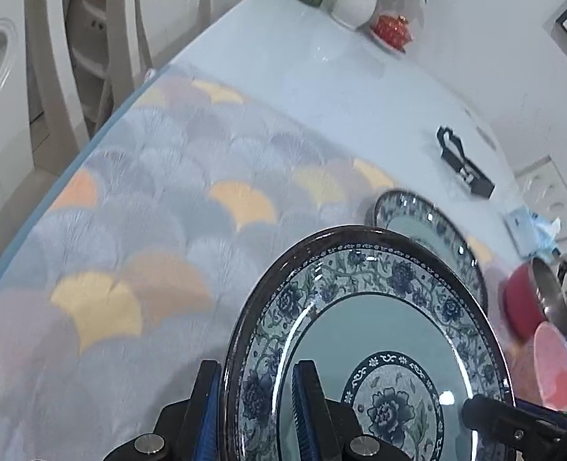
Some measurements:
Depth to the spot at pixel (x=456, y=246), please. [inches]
Estimated at 16.6 in.

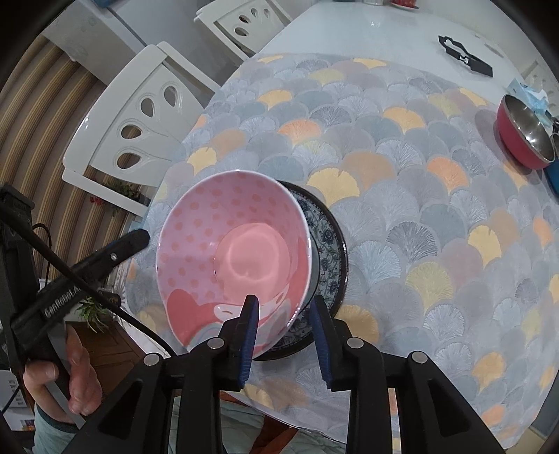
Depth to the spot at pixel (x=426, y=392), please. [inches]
Estimated at 1.8 in.

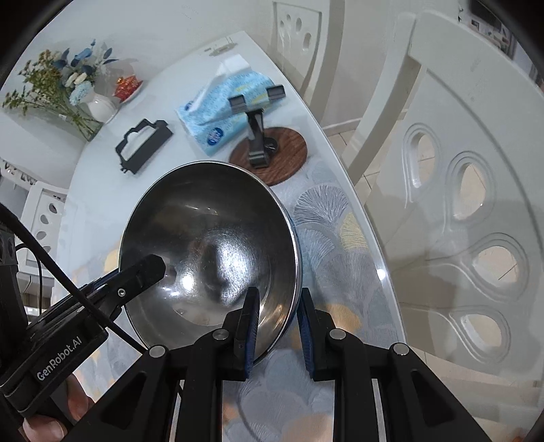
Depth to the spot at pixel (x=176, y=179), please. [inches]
Estimated at 4.5 in.

